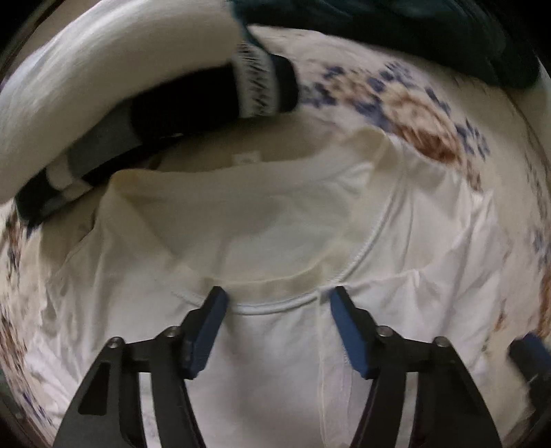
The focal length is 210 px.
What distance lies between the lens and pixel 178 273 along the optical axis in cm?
12.5

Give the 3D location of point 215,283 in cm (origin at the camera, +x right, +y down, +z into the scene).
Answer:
(-4.0, 3.3, 12.3)

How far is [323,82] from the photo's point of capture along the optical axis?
17.2 centimetres

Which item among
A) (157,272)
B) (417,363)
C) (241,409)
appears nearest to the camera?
(417,363)

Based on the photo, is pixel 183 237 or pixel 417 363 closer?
pixel 417 363

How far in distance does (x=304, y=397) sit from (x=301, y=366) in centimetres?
2.1

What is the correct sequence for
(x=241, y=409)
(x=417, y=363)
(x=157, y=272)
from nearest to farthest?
1. (x=417, y=363)
2. (x=241, y=409)
3. (x=157, y=272)

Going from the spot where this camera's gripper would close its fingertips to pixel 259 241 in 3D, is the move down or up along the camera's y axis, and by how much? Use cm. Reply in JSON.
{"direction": "up", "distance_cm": 2.7}

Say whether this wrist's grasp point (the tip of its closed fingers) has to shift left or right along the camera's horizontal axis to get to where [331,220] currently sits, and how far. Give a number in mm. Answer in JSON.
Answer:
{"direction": "right", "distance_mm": 34}

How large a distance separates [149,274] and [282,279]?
0.300 feet

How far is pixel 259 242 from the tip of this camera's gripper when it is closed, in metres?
0.03

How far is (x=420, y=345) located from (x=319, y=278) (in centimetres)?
7.1

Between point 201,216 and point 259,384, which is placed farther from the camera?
point 201,216

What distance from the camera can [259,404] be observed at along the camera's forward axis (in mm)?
96

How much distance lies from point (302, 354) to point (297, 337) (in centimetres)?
1.1

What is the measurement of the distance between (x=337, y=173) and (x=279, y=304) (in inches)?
3.83

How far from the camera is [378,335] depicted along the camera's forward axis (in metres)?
0.07

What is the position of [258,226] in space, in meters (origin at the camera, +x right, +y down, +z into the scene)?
(-0.014, -0.001, 0.138)

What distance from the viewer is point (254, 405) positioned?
0.10 metres

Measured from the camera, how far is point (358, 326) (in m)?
0.08

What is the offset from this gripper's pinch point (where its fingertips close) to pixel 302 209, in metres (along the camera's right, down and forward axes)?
(0.015, -0.048, 0.011)

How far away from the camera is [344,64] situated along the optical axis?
0.581 ft

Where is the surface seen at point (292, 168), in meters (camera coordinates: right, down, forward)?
(0.009, -0.042, 0.144)

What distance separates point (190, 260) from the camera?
0.13 metres

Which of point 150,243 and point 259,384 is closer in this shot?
point 259,384

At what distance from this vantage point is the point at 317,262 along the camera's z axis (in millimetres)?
126

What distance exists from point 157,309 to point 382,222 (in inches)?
6.37
